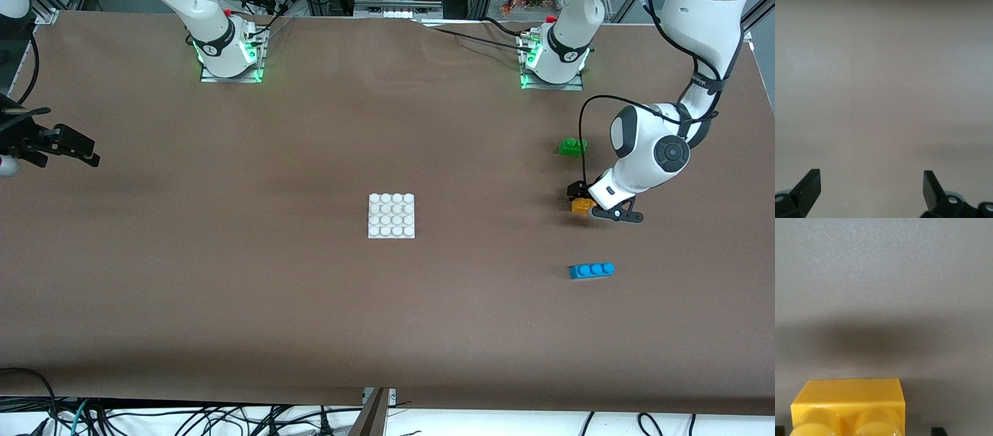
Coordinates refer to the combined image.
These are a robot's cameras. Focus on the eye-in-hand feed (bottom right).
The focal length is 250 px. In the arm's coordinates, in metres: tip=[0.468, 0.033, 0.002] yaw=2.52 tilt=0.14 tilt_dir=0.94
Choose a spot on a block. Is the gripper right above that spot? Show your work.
Block: at (847, 423)
Spot straight below the gripper: (859, 424)
Error right in the picture ≈ -0.004 m
Error up in the picture ≈ 0.019 m
Picture right, in the arm's axes = (cos(yaw), sin(yaw)) = (cos(2.52), sin(2.52)) = (-0.813, 0.582)
Picture up, in the arm's axes = (-sin(yaw), cos(yaw)) = (-0.582, -0.813)
Move = error right × picture right + error up × picture up = -0.004 × (-0.813, 0.582) + 0.019 × (-0.582, -0.813) = (-0.008, -0.018) m
New position = tip + move = (0.468, 0.033) + (-0.008, -0.018) = (0.460, 0.015) m
Length of the move = √((-0.008)² + (-0.018)²) = 0.01970 m
Lined up (within 0.02 m)? 0.01970 < 0.02, so yes
